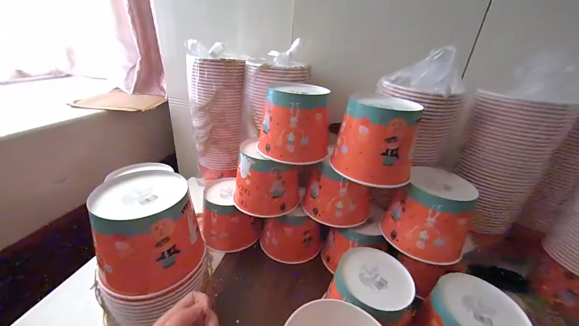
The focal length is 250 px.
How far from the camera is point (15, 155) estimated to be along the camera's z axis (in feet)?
2.034

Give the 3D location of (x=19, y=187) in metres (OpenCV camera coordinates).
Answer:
(-0.705, 0.063, 0.643)

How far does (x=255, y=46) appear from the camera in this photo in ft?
3.331

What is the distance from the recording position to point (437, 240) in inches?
18.91

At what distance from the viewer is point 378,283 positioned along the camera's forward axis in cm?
44.0

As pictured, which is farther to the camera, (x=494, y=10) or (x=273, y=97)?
(x=494, y=10)

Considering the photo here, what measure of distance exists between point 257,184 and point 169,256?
0.732 feet

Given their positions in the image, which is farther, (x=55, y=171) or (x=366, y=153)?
(x=55, y=171)

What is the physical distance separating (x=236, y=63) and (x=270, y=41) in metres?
0.450

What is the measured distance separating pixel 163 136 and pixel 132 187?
706 mm

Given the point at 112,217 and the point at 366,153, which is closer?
the point at 112,217

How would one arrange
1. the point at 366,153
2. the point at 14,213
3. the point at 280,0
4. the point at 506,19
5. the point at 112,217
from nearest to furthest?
the point at 112,217
the point at 366,153
the point at 506,19
the point at 14,213
the point at 280,0

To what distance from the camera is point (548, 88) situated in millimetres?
504

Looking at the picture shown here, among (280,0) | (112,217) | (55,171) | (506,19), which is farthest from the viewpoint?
(280,0)

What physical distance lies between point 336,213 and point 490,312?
304mm

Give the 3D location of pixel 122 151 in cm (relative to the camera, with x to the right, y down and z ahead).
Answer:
(-62.3, -4.2, 91.7)

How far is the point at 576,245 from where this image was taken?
25.01 inches

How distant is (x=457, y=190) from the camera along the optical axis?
18.67 inches

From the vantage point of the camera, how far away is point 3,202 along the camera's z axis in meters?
0.614

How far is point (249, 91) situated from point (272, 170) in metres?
0.221

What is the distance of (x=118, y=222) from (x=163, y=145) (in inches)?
31.40

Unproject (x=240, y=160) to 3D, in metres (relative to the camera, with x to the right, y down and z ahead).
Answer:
(-0.111, -0.005, 0.552)

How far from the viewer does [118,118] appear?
2.867 feet
